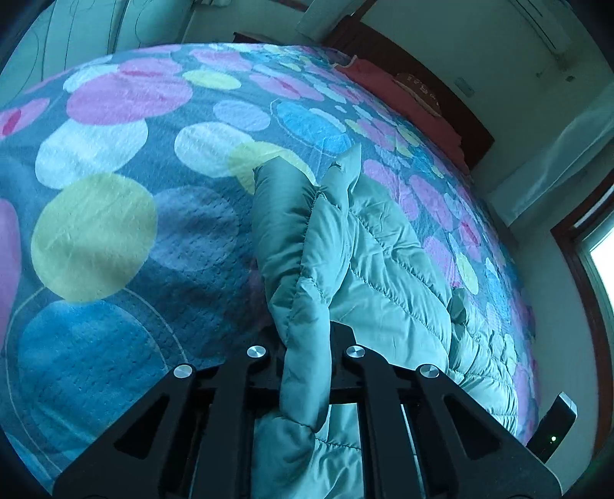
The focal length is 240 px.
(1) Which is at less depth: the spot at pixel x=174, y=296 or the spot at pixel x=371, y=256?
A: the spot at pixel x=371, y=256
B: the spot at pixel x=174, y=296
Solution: B
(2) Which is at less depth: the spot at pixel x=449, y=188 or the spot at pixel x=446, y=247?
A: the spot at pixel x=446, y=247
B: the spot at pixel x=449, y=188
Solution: A
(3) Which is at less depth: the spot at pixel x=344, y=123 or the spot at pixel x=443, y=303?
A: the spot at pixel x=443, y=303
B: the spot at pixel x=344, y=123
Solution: A
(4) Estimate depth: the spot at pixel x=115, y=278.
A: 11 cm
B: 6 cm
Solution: A
